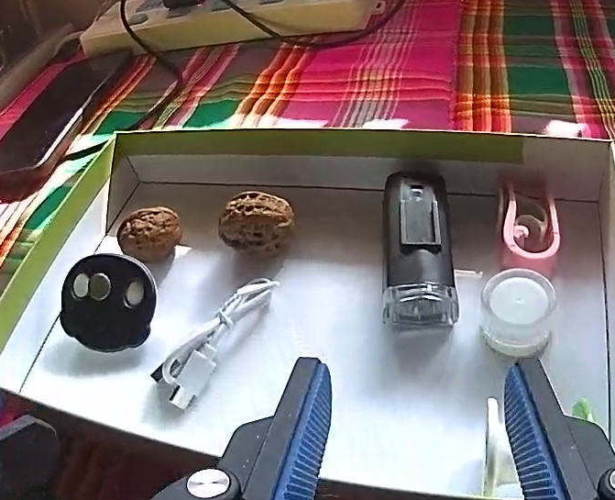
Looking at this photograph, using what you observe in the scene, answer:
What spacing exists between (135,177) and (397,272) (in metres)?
0.17

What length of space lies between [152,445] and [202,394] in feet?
0.14

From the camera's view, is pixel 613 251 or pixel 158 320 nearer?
pixel 613 251

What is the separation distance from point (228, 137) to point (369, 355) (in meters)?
0.12

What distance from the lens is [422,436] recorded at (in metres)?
0.18

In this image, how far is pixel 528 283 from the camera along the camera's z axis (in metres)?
0.18

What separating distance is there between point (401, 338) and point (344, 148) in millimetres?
89

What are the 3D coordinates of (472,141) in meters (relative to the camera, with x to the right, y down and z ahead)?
(0.067, -0.044, 0.220)

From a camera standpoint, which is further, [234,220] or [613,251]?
[234,220]

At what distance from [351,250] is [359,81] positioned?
141 millimetres

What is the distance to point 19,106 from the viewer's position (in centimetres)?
44.1

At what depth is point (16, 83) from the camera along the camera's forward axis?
1.600 ft

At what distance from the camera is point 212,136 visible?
261 millimetres

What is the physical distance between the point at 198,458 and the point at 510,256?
129 millimetres

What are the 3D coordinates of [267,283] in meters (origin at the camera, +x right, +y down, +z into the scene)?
(-0.016, 0.013, 0.223)

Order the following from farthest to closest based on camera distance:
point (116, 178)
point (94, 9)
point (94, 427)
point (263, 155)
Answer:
point (94, 9)
point (116, 178)
point (263, 155)
point (94, 427)

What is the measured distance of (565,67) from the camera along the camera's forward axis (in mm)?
305

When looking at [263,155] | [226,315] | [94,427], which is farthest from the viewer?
[263,155]

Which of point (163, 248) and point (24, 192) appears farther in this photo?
point (24, 192)

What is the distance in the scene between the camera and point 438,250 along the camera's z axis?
20.0 centimetres

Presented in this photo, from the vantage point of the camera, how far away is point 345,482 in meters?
0.14

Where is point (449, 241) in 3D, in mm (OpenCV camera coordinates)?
(53, -3, 208)

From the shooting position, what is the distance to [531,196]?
0.21 meters
